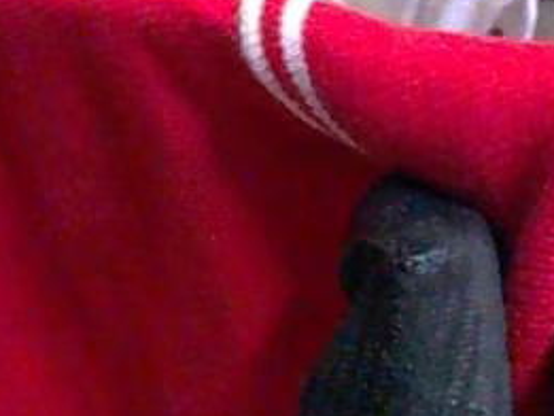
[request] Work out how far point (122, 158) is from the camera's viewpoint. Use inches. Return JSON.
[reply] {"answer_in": 4.4}
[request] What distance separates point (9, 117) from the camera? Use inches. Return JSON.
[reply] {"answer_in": 4.8}
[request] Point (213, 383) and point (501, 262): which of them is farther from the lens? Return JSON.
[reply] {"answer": "point (213, 383)"}
